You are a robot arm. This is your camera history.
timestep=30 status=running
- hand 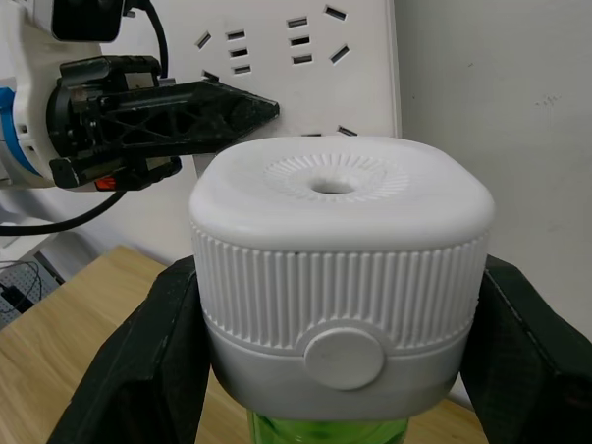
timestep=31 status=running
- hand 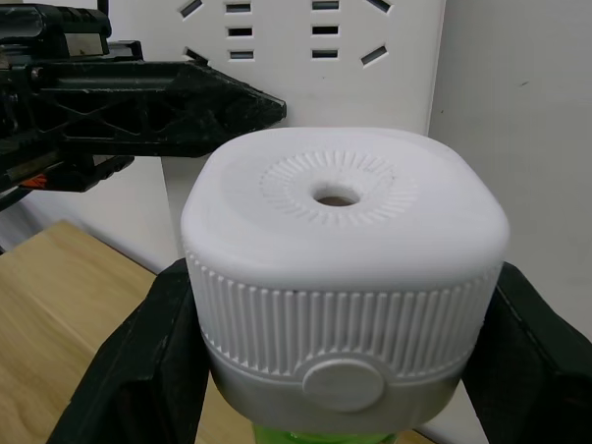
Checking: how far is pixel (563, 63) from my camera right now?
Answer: around 11.7cm
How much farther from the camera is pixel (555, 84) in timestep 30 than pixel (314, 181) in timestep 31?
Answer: 7.3cm
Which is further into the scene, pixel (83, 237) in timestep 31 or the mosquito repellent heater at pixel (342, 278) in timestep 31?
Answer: pixel (83, 237) in timestep 31
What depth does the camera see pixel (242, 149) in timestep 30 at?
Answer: around 9.6cm
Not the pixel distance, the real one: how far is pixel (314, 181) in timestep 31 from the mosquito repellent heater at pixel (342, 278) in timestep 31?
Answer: around 2.6cm
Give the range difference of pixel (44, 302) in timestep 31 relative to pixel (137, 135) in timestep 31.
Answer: around 31.8cm
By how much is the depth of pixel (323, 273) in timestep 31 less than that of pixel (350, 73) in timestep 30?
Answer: 10.0cm
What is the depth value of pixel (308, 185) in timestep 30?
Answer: around 8.0cm
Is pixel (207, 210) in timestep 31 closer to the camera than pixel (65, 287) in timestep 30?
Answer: yes
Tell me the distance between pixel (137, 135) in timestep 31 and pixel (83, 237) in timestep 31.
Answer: around 47.2cm
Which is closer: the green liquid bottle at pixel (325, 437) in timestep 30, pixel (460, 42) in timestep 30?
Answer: the green liquid bottle at pixel (325, 437) in timestep 30
